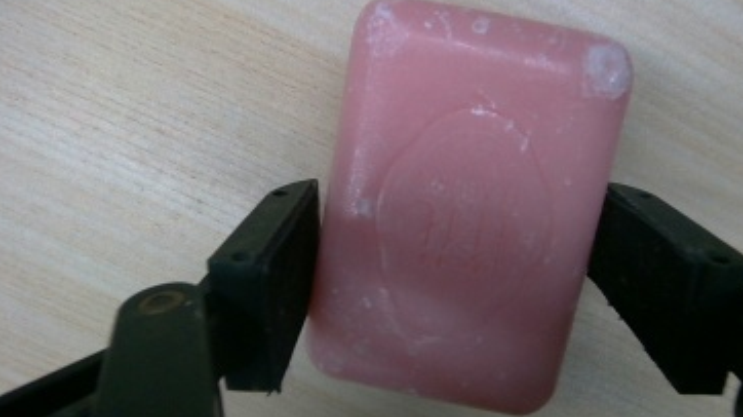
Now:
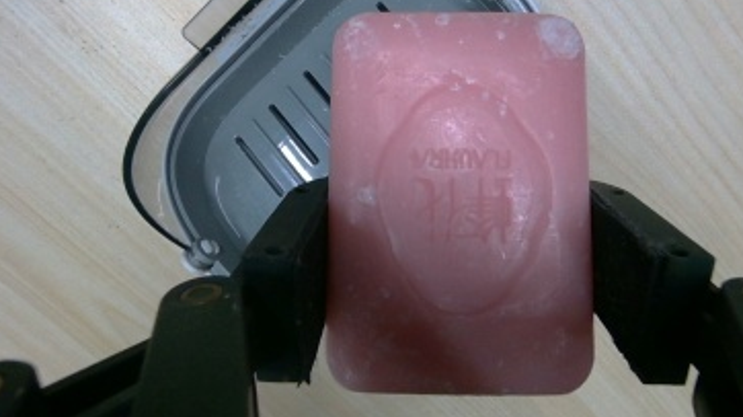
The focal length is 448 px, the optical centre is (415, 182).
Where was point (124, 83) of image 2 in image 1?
out of view
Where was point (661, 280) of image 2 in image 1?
on the gripper
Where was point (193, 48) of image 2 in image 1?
out of view
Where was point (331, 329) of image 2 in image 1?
on the gripper
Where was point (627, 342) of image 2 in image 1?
on the gripper
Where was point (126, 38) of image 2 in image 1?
out of view
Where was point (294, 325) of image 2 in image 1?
on the gripper
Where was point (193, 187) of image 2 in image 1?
out of view
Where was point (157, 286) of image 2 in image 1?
out of view
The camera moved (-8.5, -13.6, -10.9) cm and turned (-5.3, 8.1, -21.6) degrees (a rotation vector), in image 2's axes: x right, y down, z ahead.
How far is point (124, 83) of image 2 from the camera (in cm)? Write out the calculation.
Match in image 1: out of view, so can't triangulate
Depth by eye ≈ 17.4 cm
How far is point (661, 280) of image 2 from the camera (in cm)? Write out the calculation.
Match in image 1: it moves with the camera, so can't triangulate
Depth by eye ≈ 6.9 cm
